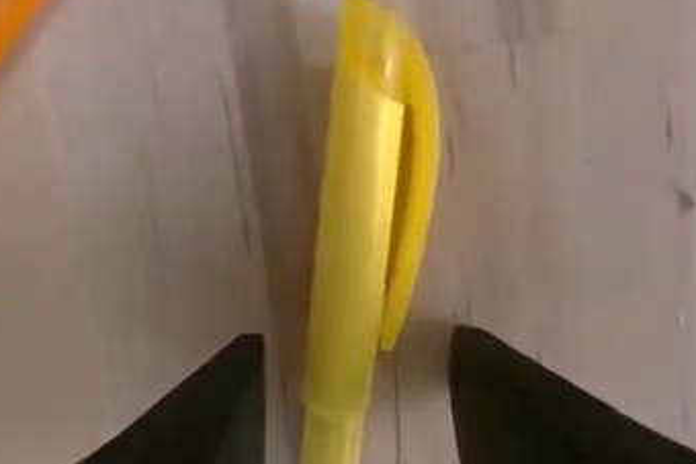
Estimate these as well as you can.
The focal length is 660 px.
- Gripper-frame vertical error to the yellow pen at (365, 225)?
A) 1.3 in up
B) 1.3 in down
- A
